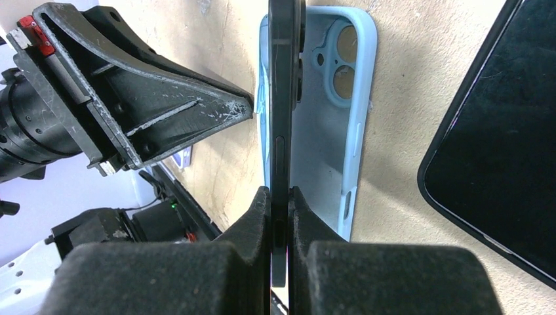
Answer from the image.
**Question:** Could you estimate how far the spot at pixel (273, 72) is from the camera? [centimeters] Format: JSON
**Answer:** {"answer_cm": 8.6}

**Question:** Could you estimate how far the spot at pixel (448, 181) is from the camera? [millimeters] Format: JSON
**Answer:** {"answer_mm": 110}

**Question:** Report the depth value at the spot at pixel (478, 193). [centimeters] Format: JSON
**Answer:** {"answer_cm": 10.3}

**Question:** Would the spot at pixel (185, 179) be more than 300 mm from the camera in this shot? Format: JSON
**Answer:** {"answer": true}

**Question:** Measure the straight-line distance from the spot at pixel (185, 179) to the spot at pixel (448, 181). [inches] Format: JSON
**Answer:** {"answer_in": 13.7}

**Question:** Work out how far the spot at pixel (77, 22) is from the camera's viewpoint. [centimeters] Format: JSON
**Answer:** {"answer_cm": 15.4}

